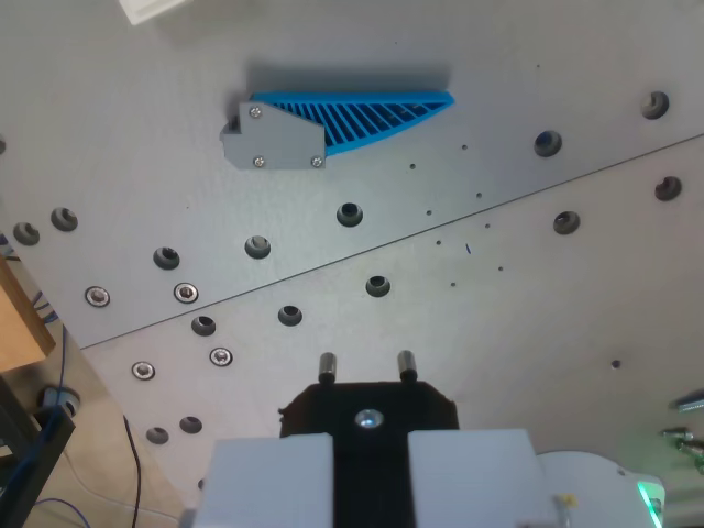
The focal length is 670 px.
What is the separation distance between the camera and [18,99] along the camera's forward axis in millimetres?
429

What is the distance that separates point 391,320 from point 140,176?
0.682 ft

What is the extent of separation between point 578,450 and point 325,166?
1.124 feet

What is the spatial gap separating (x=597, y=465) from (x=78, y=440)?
153.4 cm

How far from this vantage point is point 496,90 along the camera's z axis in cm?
43.3

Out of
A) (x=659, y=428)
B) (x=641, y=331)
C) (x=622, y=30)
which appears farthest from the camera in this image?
(x=659, y=428)

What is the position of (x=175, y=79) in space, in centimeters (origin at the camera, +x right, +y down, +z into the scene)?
(-11.2, -12.6, 42.5)

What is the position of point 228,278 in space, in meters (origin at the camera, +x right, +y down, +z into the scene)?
(-0.092, 0.000, 0.491)

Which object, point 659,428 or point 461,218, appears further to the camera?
point 659,428

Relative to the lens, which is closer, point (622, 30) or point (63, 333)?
point (622, 30)

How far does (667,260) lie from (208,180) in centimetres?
33.5

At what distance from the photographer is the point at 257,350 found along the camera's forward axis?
0.520 metres

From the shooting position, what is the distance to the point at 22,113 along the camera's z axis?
43.3 cm

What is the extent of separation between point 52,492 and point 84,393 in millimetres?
363

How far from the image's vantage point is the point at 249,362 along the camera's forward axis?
1.723ft

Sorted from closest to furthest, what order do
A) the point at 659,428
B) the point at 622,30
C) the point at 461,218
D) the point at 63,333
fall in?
the point at 622,30 → the point at 461,218 → the point at 659,428 → the point at 63,333

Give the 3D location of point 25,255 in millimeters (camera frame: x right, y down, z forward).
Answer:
(-233, -16, 479)

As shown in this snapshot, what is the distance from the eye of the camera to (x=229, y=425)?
55.3cm

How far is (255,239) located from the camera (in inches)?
18.77

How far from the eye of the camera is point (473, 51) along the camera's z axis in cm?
42.1

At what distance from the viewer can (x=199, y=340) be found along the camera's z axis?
0.515 m

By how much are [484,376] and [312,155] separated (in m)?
0.239

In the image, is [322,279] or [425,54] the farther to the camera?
[322,279]
